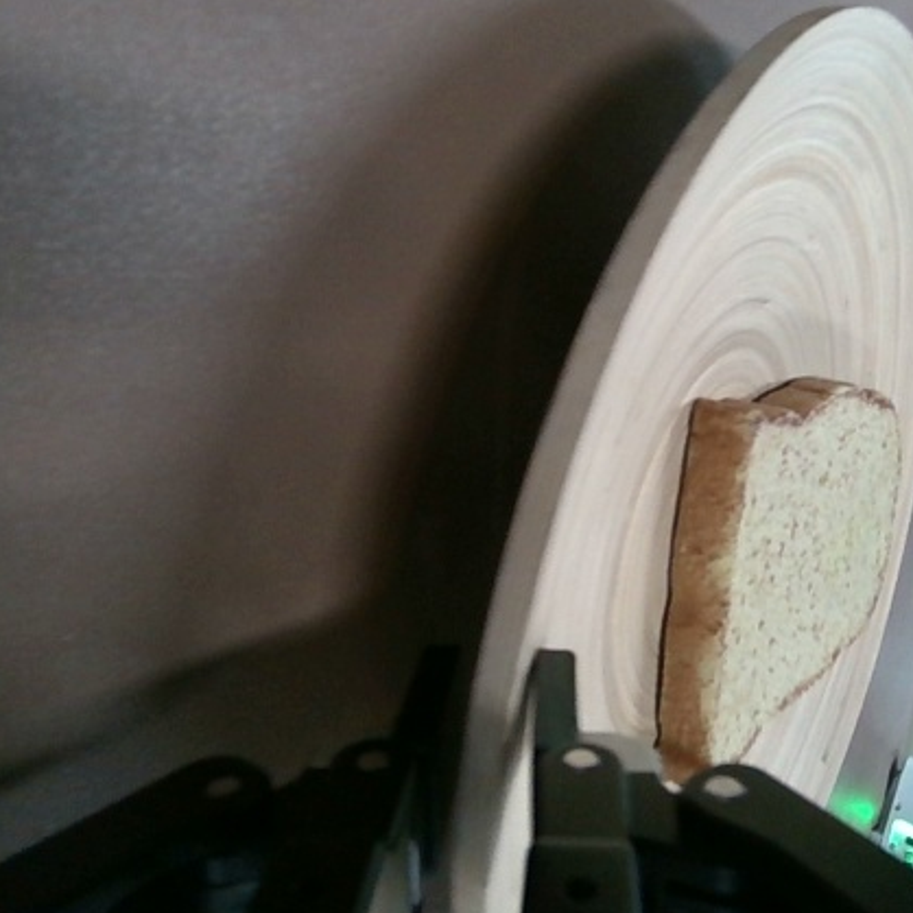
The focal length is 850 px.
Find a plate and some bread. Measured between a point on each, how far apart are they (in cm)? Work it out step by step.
Plate: pixel (802, 269), depth ≈ 26.4 cm
Bread: pixel (789, 551), depth ≈ 27.2 cm
Offset across the image ≈ 8.9 cm
Depth offset = 27.2 - 26.4 = 0.8 cm
Total distance = √(offset across the image² + depth offset²) = √(8.9² + 0.8²) = 8.9 cm
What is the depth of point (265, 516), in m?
0.135
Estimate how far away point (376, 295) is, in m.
0.146
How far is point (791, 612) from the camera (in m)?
0.283
